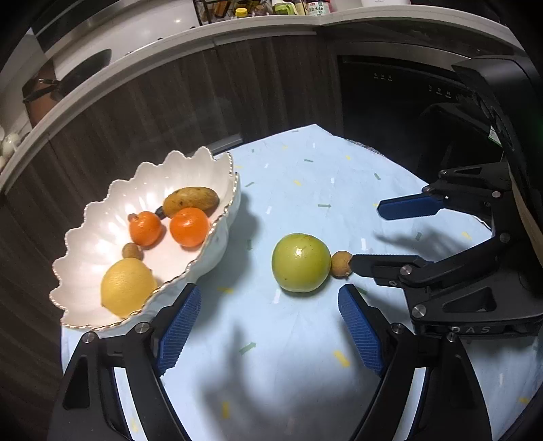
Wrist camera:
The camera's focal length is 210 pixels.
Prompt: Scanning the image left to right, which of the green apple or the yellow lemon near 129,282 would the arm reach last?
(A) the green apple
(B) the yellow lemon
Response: (A) the green apple

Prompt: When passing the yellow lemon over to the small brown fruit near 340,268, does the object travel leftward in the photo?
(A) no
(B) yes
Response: (A) no

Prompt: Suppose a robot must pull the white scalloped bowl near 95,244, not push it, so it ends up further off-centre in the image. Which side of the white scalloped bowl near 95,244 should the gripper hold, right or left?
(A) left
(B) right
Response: (A) left

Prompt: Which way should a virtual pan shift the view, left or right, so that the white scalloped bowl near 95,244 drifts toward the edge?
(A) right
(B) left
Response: (A) right

